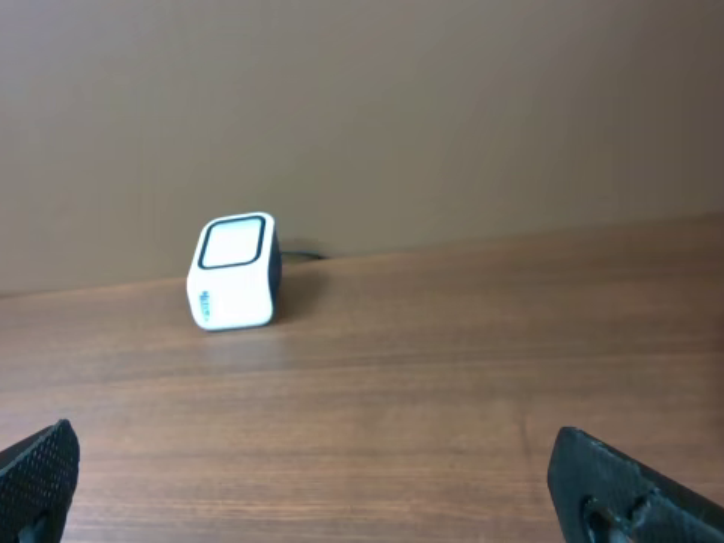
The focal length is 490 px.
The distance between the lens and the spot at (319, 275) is 59.7 cm.
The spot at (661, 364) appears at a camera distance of 38.3 cm.
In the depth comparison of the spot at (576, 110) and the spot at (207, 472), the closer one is the spot at (207, 472).
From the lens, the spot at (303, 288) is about 57.4 cm away.
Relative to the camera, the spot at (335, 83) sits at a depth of 54.3 cm.
